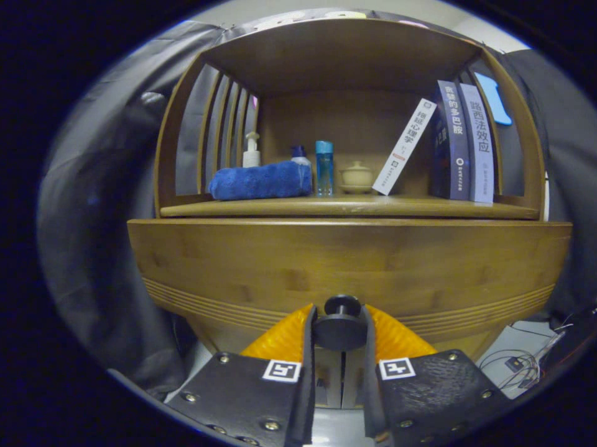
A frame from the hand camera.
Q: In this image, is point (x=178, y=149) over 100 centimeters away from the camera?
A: No.
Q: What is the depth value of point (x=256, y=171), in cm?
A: Approximately 31.2 centimeters.
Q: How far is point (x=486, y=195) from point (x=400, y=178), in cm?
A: Approximately 27.0 centimeters.
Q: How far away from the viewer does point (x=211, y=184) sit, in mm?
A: Approximately 305 millimeters.
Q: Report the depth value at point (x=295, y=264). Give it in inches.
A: Approximately 6.5 inches.
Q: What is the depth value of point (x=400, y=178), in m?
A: Approximately 0.462 meters.
